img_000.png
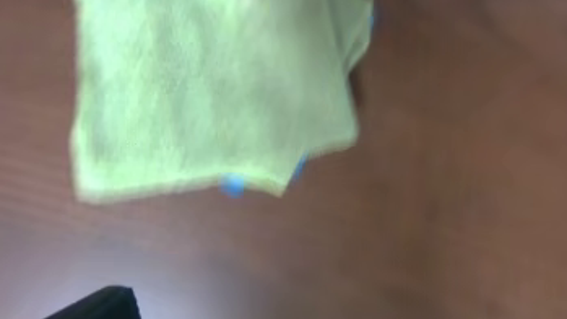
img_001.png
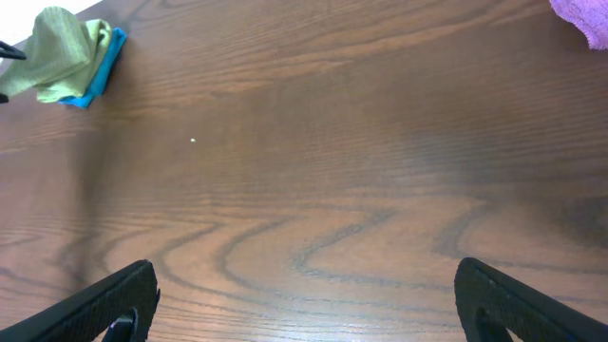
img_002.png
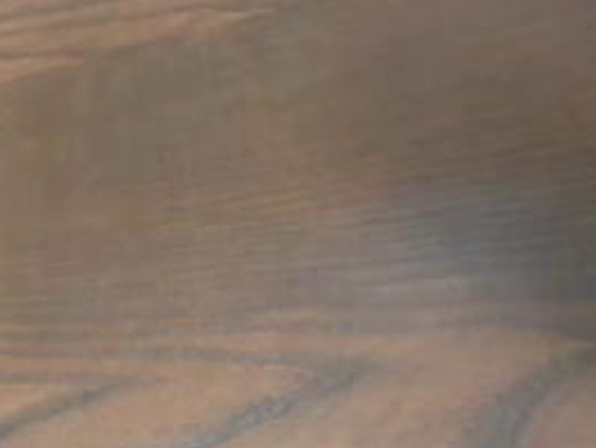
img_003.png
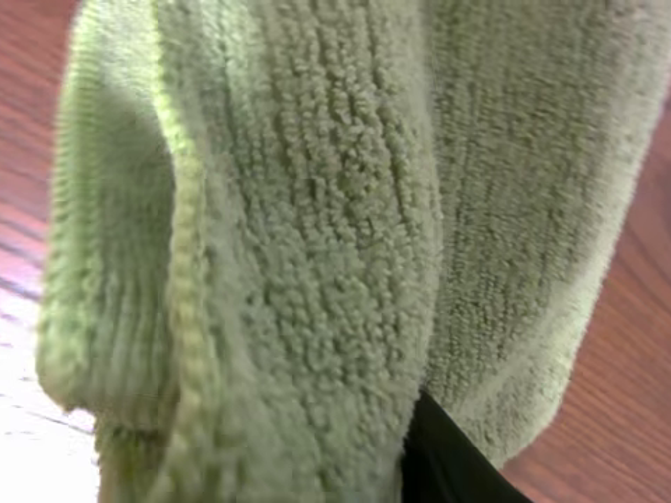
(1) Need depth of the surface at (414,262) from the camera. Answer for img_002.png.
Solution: 31.0 cm
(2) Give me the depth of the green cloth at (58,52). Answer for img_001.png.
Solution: 51.0 cm
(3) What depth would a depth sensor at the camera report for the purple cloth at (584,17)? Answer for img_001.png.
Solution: 25.8 cm
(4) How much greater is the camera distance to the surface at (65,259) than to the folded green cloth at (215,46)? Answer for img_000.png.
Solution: 7.2 cm
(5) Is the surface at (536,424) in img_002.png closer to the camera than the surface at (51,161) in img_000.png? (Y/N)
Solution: Y
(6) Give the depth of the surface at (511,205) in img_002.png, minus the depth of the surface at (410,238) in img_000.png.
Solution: -9.8 cm
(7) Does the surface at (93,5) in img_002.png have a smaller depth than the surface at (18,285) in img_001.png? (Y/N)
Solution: Y
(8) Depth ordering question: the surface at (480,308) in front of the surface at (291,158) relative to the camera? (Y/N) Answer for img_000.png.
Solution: N
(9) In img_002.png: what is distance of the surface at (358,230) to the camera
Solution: 32.0 cm
